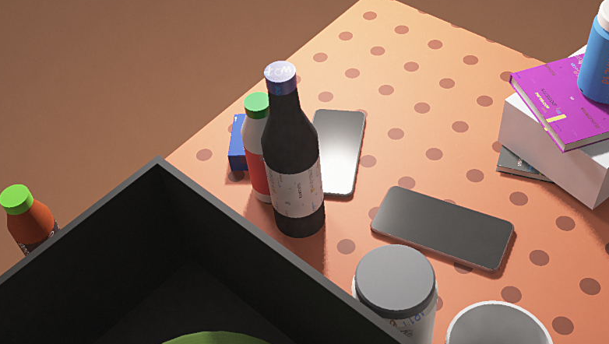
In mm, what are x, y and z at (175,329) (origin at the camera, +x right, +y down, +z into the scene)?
(-138, 169, 765)

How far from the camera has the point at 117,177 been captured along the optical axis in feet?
7.177

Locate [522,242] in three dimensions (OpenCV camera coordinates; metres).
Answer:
(0.245, 0.079, 0.805)

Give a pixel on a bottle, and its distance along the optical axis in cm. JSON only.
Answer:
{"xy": [291, 156], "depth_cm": 72.7}

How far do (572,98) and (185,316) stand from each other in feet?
1.616

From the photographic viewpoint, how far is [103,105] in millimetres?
2403

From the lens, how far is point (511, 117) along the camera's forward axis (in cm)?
84.4

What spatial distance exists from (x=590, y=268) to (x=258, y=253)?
0.373m

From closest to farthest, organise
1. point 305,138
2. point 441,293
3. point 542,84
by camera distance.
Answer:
point 305,138, point 441,293, point 542,84

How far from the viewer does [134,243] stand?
0.731 m

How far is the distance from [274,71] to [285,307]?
0.228 m

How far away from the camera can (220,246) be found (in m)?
0.719

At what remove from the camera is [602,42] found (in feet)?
2.436

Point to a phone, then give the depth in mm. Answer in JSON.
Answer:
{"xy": [339, 149], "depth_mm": 908}

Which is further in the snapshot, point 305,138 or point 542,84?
point 542,84

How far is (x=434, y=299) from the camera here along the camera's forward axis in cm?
63.3

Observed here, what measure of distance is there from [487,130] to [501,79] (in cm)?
9.9

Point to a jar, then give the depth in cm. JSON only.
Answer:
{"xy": [399, 290], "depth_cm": 62.0}

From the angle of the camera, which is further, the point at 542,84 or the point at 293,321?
the point at 542,84

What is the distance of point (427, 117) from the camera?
3.094ft
